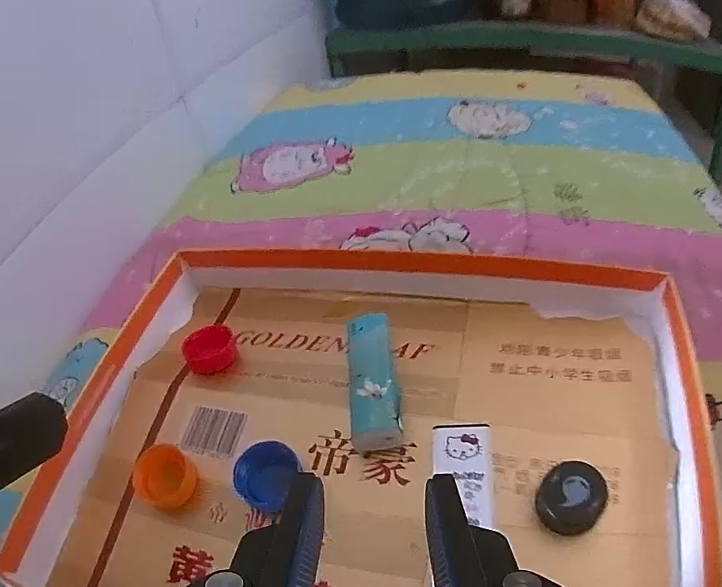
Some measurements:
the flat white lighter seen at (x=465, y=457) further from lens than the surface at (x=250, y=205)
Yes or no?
no
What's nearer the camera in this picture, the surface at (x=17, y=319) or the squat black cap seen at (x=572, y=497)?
the squat black cap seen at (x=572, y=497)
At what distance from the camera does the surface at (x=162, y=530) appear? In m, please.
0.200 m
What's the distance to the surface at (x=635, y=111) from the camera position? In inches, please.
19.5 in
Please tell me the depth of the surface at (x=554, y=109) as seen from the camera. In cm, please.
50.1 cm
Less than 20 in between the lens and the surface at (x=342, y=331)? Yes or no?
yes
